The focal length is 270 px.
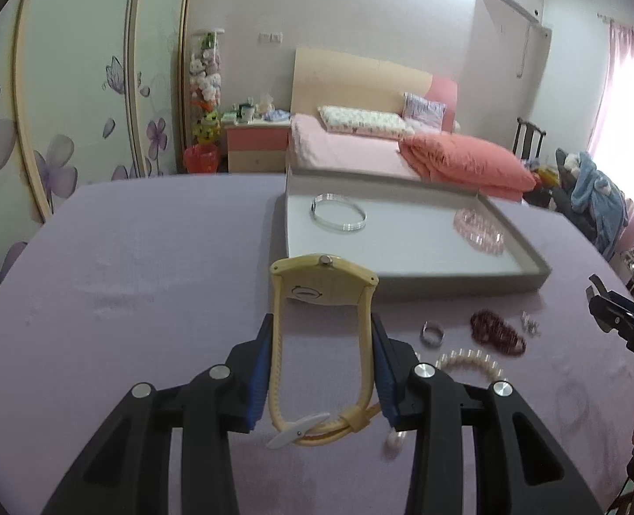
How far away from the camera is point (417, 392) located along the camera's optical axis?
67mm

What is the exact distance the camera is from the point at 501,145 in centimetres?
231.9

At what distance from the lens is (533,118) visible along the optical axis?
1.977 m

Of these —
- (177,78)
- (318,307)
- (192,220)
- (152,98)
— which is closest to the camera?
(318,307)

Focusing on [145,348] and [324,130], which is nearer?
[145,348]

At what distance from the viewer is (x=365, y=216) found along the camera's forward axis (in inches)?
13.29

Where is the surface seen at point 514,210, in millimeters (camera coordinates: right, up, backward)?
(423, 101, -460)

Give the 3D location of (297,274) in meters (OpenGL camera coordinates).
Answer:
(-0.009, -0.008, -0.122)

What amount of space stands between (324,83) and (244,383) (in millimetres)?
2201

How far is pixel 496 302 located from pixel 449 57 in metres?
2.543

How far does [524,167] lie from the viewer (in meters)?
1.133

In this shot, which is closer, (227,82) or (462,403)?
(462,403)

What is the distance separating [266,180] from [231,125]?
158.9 cm

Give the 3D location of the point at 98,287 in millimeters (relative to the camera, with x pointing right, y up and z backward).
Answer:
(-219, -31, -203)

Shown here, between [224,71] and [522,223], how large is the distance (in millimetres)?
2145

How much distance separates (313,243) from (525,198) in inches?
100.80

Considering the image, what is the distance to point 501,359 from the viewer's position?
19.4 cm

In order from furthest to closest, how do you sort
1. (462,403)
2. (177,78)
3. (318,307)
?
1. (177,78)
2. (318,307)
3. (462,403)

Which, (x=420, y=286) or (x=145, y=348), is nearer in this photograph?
(x=145, y=348)

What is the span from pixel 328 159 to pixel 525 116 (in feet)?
8.951

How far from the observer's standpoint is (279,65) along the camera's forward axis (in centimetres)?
167.4

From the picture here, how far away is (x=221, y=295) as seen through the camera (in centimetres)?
22.3

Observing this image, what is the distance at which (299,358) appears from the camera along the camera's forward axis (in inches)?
7.38
